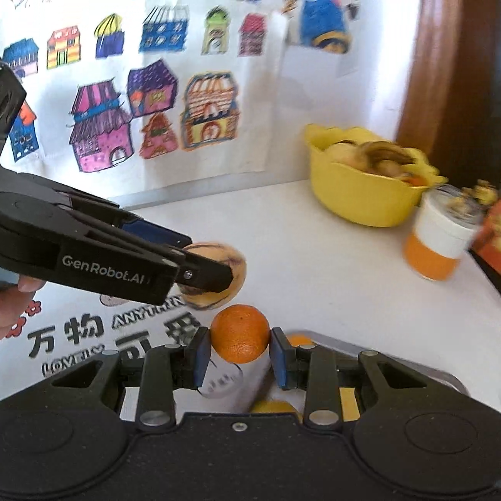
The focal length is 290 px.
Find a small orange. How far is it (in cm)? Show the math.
Position in the image: (239, 329)
Edges: (240, 304), (240, 363)
Size in the image = 363 - 304 = 59 px
Actual size ~ 2.8 cm
Distance from the camera = focal length * actual size / size in the image = 290 * 2.8 / 59 = 13.8 cm
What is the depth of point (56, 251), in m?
0.088
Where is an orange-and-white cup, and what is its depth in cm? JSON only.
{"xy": [439, 241], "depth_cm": 27.7}
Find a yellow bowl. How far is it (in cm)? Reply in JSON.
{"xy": [366, 199], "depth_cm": 33.0}
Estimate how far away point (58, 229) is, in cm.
8.9
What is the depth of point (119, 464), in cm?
4.0
